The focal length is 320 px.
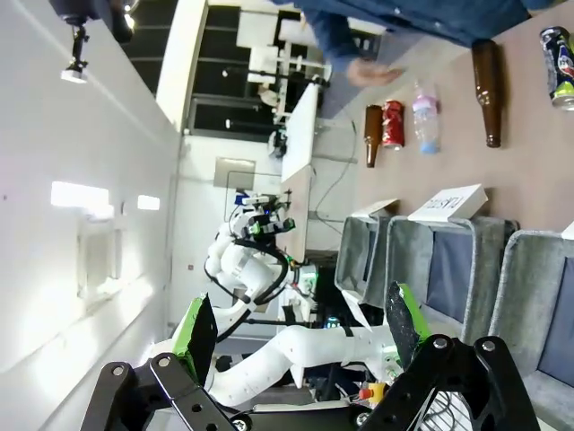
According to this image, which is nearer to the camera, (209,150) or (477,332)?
(477,332)

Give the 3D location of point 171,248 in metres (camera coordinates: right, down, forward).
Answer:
(-1.875, 0.434, 5.083)

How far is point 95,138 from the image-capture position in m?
2.327

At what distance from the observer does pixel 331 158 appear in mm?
2406

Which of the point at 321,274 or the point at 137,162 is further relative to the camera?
the point at 137,162

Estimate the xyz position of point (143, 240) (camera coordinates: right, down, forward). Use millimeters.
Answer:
(-1827, 237, 3875)

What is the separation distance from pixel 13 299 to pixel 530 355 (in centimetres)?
216.3

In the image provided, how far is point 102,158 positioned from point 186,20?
10.311 ft

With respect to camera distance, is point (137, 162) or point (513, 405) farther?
point (137, 162)

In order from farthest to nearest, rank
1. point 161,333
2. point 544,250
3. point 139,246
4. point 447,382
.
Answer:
point 161,333
point 139,246
point 544,250
point 447,382

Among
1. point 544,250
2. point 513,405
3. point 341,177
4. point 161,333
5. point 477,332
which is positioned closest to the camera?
point 513,405

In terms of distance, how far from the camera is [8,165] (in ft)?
4.225

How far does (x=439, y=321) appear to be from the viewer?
58.7 centimetres

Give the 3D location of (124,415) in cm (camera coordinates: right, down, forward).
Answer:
(-5.1, 6.1, 8.1)

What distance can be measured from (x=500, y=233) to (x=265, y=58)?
185.80 inches

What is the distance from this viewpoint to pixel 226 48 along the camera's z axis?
4.813 m

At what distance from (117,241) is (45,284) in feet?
4.471

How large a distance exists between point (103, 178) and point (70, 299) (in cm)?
109.7

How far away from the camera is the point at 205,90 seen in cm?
500.6

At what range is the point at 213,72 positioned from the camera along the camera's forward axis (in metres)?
4.986

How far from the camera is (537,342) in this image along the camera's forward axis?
0.331 m

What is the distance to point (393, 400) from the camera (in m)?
0.075

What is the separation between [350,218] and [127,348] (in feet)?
11.102
